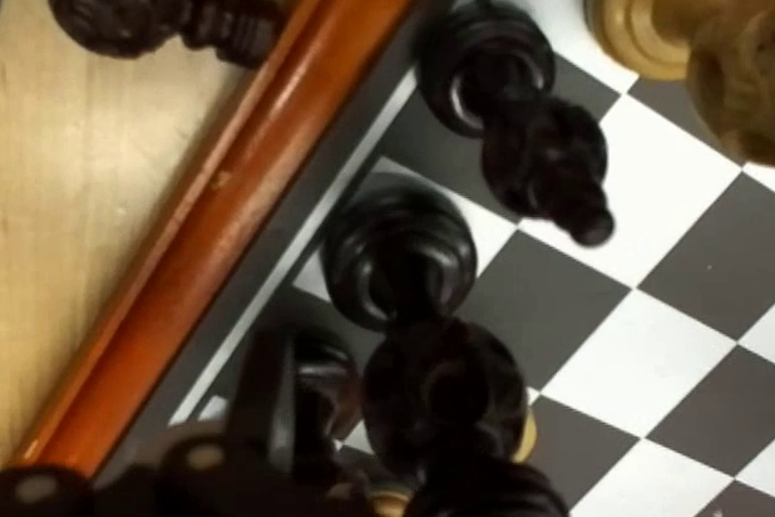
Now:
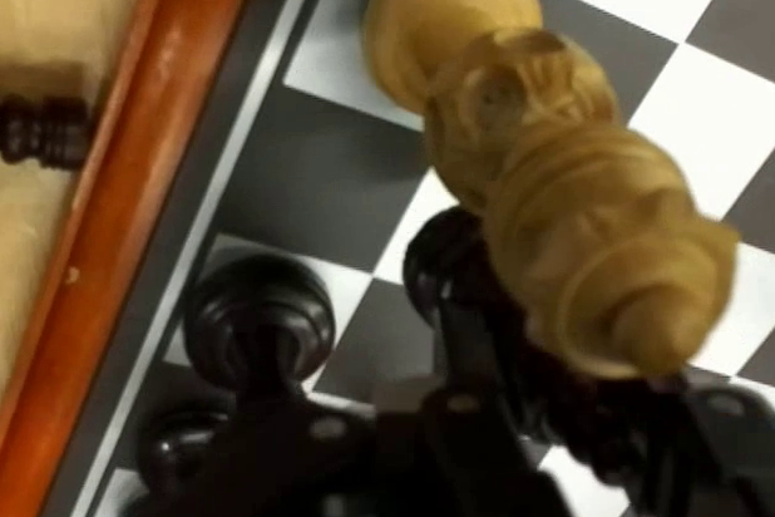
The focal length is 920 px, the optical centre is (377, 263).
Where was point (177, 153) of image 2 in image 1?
[361, 65]
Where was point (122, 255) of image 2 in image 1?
[279, 165]
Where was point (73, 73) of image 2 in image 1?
out of view
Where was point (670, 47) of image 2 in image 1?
out of view
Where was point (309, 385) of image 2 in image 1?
hidden
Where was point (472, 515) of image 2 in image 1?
on the gripper
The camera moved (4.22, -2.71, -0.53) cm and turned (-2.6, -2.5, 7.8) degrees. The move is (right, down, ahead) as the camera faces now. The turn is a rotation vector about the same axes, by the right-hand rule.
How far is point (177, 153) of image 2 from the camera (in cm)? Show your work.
In image 1: (361, 65)
Lens distortion: small
Corrected for the turn = (361, 65) rotated by (2.6, 2.5, -7.8) degrees = (371, 22)
Disparity in x = 371 - 177 = 194 px
Pixels from centre = 371 - 377 = -6 px
Depth = (focal length * move right - pixels from centre * move ahead) / disparity = (920 * 4.22 - (-6) * (-0.53)) / 194 = (3882.4 - 3.18) / 194 = 3879.22 / 194 = 20.0 cm
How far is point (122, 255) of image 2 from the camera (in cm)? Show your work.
In image 1: (279, 165)
Lens distortion: small
Corrected for the turn = (279, 165) rotated by (2.6, 2.5, -7.8) degrees = (304, 135)
Disparity in x = 304 - 122 = 182 px
Pixels from centre = 304 - 377 = -73 px
Depth = (focal length * move right - pixels from centre * move ahead) / disparity = (920 * 4.22 - (-73) * (-0.53)) / 182 = (3882.4 - 38.69) / 182 = 3843.71 / 182 = 21.1 cm
